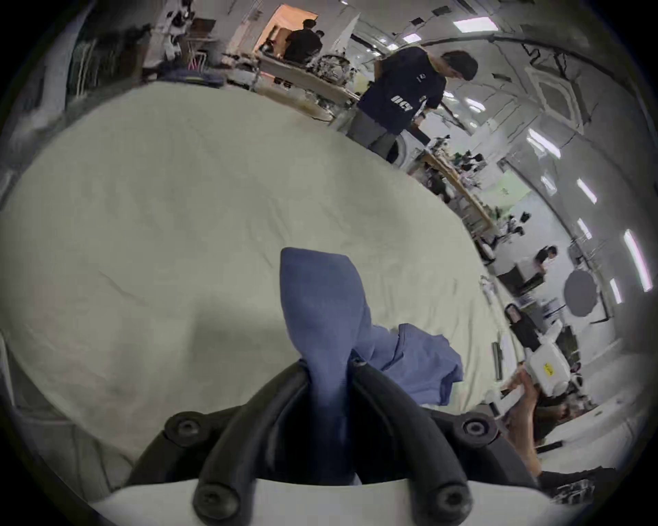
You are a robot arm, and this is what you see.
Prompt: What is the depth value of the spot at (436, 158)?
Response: 135.7 centimetres

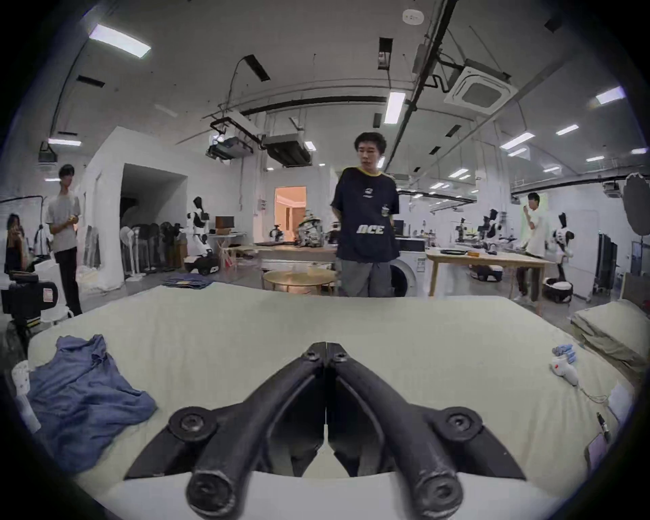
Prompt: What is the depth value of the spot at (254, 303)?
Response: 77.9 centimetres

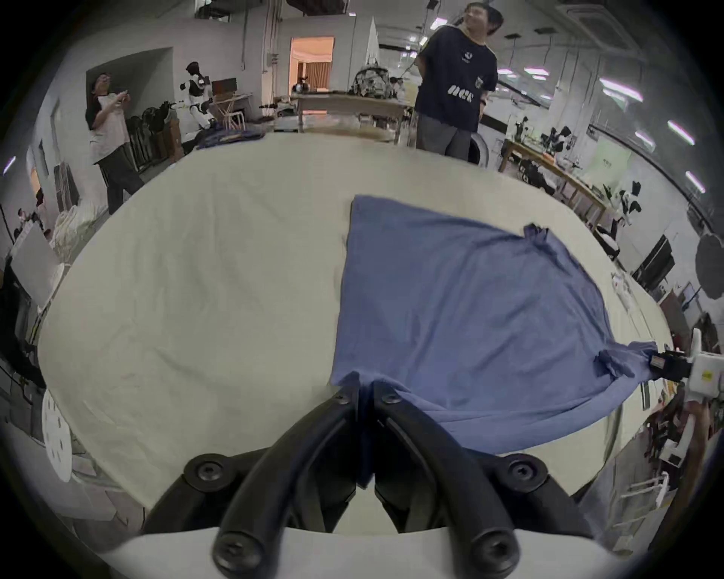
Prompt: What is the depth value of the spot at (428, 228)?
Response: 38.1 centimetres

